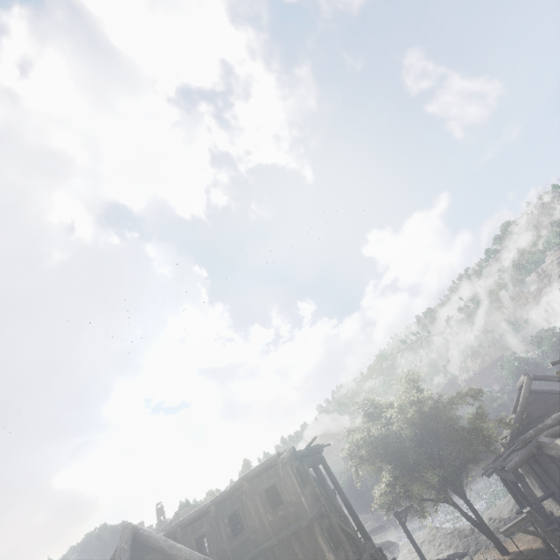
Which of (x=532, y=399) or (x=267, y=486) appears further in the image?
(x=532, y=399)

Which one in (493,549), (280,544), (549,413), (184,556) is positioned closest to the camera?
(184,556)

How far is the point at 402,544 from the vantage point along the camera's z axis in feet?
101

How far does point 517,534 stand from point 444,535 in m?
6.06

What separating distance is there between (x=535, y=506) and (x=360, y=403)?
13.8 meters

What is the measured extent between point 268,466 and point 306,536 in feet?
10.6

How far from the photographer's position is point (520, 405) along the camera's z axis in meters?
21.2

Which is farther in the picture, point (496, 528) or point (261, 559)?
point (496, 528)

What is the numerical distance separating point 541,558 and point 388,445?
9927mm

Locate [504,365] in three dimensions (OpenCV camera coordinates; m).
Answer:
(43.28, 16.45, 54.00)

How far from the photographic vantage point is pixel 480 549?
75.8ft

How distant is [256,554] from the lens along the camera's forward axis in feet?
42.5

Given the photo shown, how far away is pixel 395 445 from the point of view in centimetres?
2178

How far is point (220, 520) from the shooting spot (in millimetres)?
14312

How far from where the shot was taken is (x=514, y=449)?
705 inches

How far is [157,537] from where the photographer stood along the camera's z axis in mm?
10523

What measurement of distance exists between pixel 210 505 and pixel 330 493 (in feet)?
22.9

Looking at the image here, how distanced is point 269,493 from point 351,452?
484 inches

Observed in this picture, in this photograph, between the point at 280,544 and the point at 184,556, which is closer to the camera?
the point at 184,556

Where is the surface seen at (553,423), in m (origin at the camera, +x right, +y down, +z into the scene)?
(17.49, 9.20, 17.91)

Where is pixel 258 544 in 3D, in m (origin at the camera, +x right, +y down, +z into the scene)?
(-1.01, 12.49, 13.21)

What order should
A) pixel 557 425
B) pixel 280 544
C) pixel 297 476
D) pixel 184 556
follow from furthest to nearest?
pixel 557 425
pixel 297 476
pixel 280 544
pixel 184 556

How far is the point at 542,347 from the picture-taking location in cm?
5716
